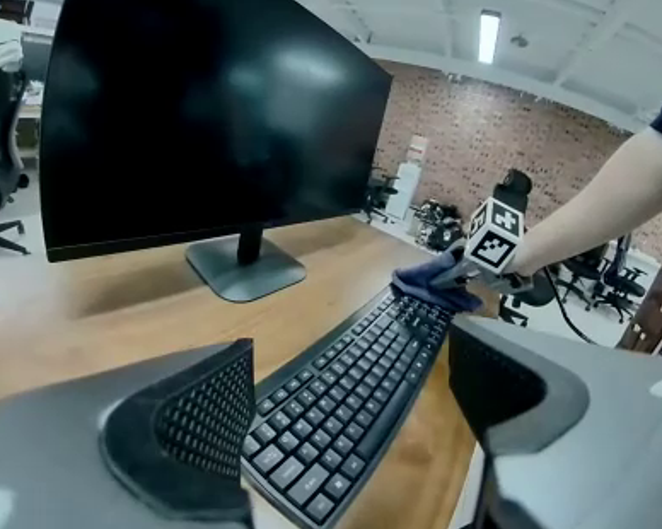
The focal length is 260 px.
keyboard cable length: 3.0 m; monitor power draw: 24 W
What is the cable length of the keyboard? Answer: 3.0 m
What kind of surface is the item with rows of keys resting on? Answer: A wooden desk top
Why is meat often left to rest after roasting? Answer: Resting helps the meat keep its juices when it is cut.
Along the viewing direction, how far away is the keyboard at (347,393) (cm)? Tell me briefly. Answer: It's about 29.2 cm away.
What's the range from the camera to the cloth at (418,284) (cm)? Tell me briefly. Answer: Depth: 49.5 cm.
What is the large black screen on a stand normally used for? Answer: It is normally used to display images and text from a computer.
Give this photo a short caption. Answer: Wiping down a desk in an office
